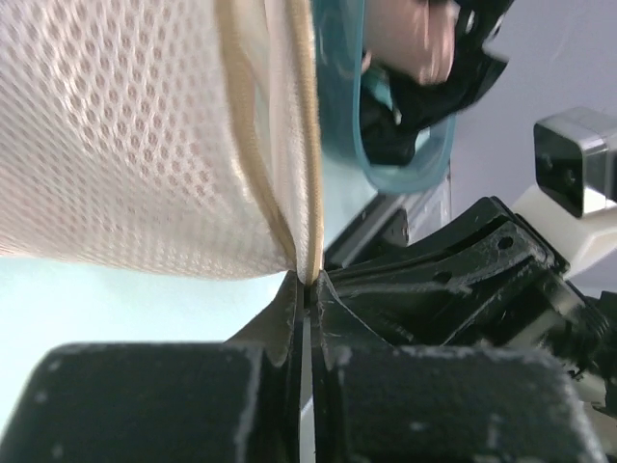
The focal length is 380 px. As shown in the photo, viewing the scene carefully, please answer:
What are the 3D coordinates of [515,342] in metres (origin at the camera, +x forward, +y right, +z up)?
(0.181, 0.099, -0.053)

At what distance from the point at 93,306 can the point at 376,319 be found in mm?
180

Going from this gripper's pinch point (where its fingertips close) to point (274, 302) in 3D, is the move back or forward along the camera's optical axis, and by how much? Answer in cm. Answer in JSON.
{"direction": "back", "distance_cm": 4.1}

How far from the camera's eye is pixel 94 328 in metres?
0.245

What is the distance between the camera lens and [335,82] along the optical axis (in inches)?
13.58

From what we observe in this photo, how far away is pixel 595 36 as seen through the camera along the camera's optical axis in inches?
19.60

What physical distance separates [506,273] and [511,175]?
0.576 metres

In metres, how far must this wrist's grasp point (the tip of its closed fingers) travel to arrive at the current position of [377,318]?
0.071

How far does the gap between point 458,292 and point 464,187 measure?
61.0 centimetres

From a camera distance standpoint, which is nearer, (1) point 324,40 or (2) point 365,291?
(2) point 365,291

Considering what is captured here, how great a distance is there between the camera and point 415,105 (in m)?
0.370

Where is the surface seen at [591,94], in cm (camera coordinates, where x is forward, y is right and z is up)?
(53.4, 40.0, 20.1)

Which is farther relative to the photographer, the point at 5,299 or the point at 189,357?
the point at 5,299

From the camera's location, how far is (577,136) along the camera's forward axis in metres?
0.165

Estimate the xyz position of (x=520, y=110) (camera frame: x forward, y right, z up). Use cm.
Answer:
(60.1, 33.5, 20.0)

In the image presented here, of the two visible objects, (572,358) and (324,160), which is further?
(324,160)

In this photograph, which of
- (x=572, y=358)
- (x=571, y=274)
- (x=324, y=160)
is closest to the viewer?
(x=571, y=274)

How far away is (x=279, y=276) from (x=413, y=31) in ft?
0.825

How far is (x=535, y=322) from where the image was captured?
0.176 m

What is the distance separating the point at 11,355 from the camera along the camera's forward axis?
0.690 ft

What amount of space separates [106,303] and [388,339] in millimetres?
183

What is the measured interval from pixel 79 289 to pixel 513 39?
0.633m

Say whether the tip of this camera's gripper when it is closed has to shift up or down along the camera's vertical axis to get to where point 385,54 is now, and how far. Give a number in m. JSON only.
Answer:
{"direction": "up", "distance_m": 0.176}

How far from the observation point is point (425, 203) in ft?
2.175

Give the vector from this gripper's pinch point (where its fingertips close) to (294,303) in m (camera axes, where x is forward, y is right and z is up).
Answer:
(-0.044, -0.003, -0.002)

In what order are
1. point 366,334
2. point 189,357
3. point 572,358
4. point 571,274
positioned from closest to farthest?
point 189,357 < point 366,334 < point 571,274 < point 572,358

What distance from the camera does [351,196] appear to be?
47.2 cm
